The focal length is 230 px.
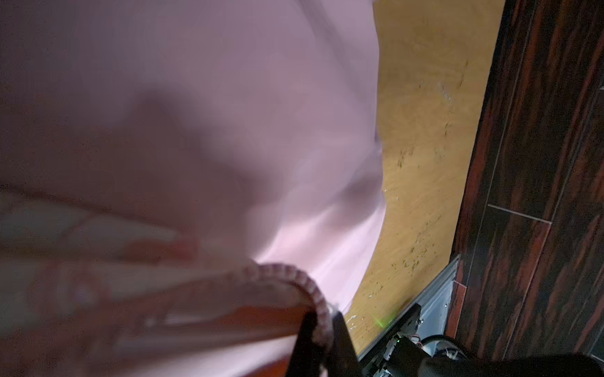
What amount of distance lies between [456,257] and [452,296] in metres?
0.13

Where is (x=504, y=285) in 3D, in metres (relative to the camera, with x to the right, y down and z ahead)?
(0.469, 0.210, 0.495)

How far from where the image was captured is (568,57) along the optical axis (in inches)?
14.02

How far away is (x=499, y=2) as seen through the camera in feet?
1.19

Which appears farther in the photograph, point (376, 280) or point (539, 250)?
point (539, 250)

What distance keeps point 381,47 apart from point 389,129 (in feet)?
0.26

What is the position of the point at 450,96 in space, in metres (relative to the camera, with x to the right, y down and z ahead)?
(0.226, -0.131, 0.337)

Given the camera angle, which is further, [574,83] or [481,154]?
[481,154]

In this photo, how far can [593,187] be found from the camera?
356mm

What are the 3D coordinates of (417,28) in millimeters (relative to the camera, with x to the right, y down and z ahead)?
(129, -167, 253)

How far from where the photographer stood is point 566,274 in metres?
0.40

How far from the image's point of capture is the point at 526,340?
48.0cm

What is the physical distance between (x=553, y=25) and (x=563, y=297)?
1.558 ft

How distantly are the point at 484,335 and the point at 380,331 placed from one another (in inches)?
15.80

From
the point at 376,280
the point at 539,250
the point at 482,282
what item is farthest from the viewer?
the point at 482,282

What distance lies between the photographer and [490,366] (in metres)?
0.11

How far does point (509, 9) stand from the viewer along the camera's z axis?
1.334 feet

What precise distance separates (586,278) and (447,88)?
0.43 m

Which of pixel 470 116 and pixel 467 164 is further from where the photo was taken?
pixel 467 164

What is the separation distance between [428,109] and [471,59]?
0.14 m

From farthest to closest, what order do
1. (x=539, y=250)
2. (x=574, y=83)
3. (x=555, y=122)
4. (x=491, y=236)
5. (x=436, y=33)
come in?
(x=491, y=236), (x=539, y=250), (x=555, y=122), (x=574, y=83), (x=436, y=33)

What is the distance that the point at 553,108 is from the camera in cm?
38.1

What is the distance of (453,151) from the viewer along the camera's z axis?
0.40 metres
